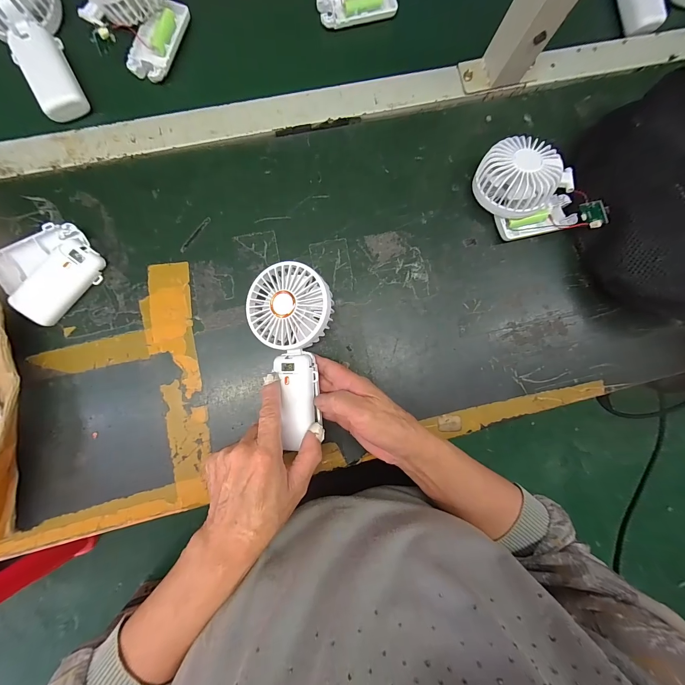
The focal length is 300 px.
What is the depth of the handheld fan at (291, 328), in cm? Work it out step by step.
Edge pixels: (272, 264), (321, 441)
Actual size ≈ 18.4 cm
Size in pixels = sqrt((321 - 272)^2 + (441 - 264)^2) = 184 px
Distance = focal length * actual size / size in pixels = 300 * 18.4 / 184 = 30.0 cm
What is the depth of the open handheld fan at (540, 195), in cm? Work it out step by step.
Edge pixels: (476, 200), (601, 201)
Actual size ≈ 14.6 cm
Size in pixels = sqrt((601 - 476)^2 + (201 - 200)^2) = 125 px
Distance = focal length * actual size / size in pixels = 300 * 14.6 / 125 = 35.0 cm
